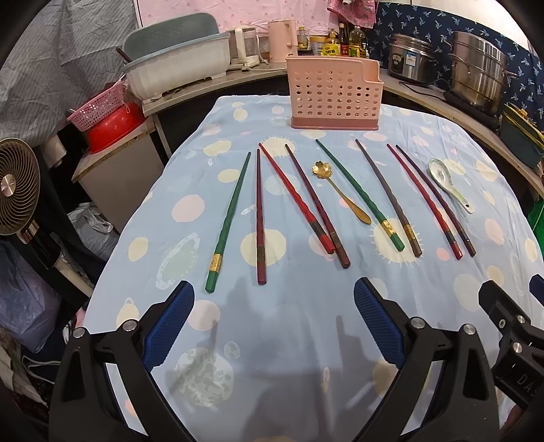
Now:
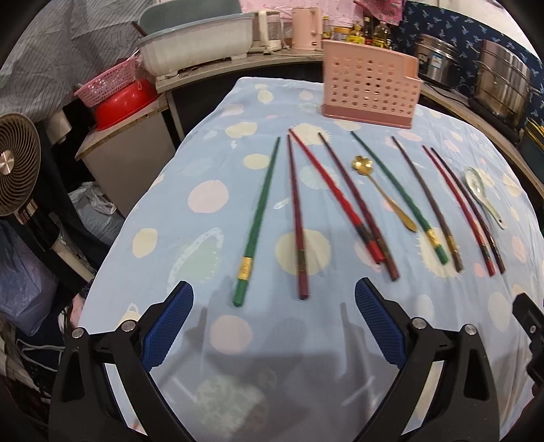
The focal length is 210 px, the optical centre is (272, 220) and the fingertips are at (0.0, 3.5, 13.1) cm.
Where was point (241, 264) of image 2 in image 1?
[212, 259]
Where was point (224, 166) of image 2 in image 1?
[202, 182]
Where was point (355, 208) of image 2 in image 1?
[311, 208]
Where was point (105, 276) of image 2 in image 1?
[105, 279]
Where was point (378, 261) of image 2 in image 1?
[330, 251]
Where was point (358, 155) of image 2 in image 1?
[319, 161]
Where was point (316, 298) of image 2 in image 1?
[272, 283]
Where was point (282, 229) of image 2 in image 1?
[247, 230]
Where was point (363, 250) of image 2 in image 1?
[316, 242]
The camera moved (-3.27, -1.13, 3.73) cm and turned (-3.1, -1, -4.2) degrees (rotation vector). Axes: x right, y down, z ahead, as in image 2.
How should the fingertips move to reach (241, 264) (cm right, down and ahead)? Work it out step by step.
Same point in image 1: (212, 259)
Lens distortion: too large to triangulate
Depth ≈ 16.6 cm
Right of the camera = (x - centre x) · depth / focal length = (241 - 272) · 16.6 / 210 = -2.5 cm
Down from the camera = (y - centre y) · depth / focal length = (264 - 220) · 16.6 / 210 = 3.5 cm
From the fingertips = (right, down, depth) - fingertips = (-2.5, 3.5, 16.6) - (0.0, 3.5, 13.1) = (-2.5, 0.0, 3.5) cm
Between the fingers? no
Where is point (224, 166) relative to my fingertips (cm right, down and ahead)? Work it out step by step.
Same point in image 1: (202, 182)
Lens distortion: too large to triangulate
Depth ≈ 25.1 cm
Right of the camera ≈ -6.0 cm
Down from the camera ≈ -6.7 cm
From the fingertips = (right, down, depth) - fingertips = (-6.0, -6.7, 25.1) - (0.0, 3.5, 13.1) = (-6.0, -10.2, 12.0) cm
Between the fingers? no
